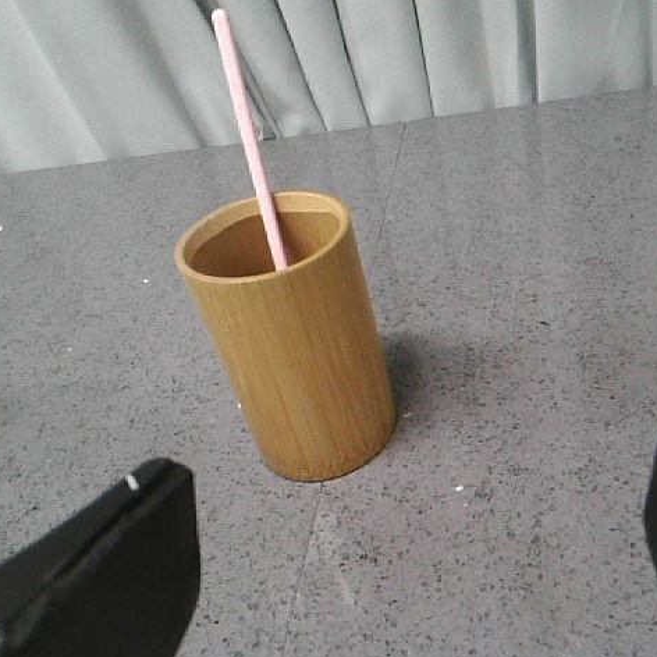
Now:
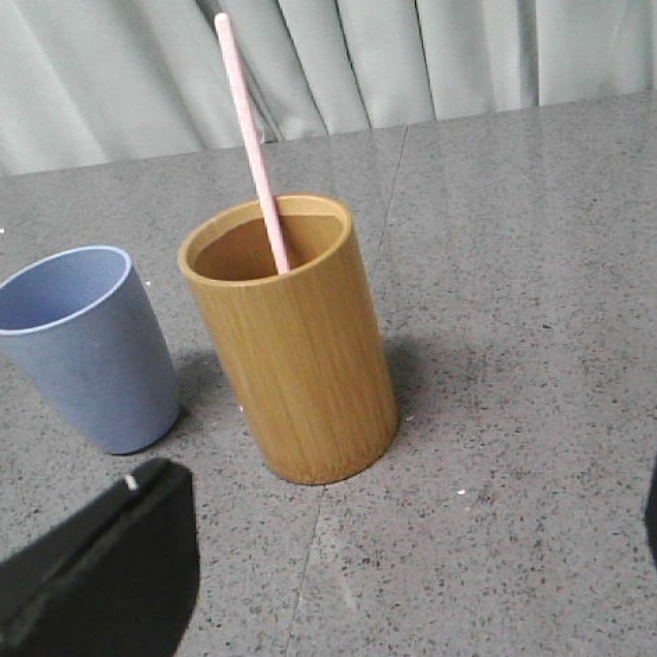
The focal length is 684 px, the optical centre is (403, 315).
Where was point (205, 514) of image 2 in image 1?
[203, 511]
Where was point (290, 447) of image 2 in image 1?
[287, 444]
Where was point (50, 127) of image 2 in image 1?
[48, 125]
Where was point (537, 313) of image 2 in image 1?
[535, 310]
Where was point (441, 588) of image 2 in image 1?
[439, 584]
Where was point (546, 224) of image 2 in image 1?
[544, 221]
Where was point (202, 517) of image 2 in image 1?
[201, 514]
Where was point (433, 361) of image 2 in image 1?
[431, 357]
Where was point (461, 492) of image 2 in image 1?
[459, 488]
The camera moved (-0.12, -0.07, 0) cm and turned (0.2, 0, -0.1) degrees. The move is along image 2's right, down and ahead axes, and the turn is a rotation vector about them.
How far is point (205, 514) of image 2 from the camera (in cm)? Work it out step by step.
Match in image 1: (203, 511)
Lens distortion: small
Without the rotation = (203, 511) rotated by (-0.2, 0, 0.1) degrees = (202, 513)
Parallax in x = 202 - 205 = -3 px, too small to triangulate
Depth by eye ≈ 36.1 cm
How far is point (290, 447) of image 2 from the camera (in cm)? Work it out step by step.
Match in image 1: (287, 444)
Lens distortion: small
Without the rotation = (287, 444) rotated by (-0.2, 0, 0.1) degrees = (287, 446)
Parallax in x = 287 - 290 = -3 px, too small to triangulate
Depth by eye ≈ 34.8 cm
